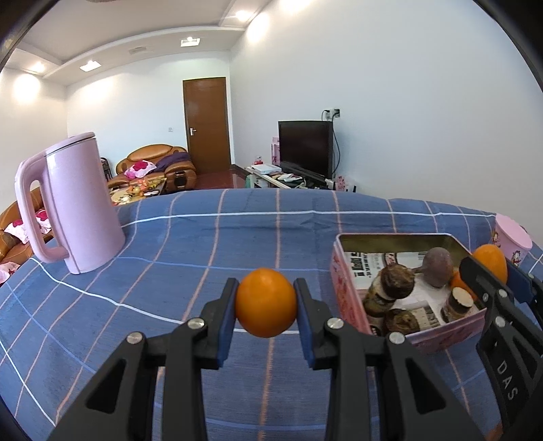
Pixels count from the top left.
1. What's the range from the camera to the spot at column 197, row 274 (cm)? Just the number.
25.1
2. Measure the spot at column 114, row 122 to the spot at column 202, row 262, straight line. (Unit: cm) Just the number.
435.5
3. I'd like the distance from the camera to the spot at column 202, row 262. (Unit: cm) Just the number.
27.2
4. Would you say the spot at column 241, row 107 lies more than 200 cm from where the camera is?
Yes.
